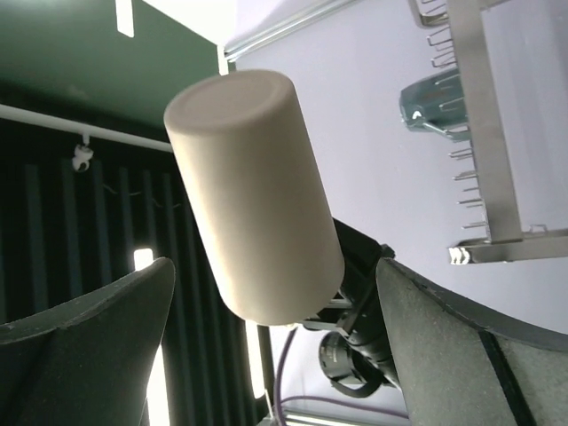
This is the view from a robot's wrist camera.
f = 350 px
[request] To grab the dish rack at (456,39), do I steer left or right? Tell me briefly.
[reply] Right, as far as I can tell.
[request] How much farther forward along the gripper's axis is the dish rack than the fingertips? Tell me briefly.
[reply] 32cm or so.
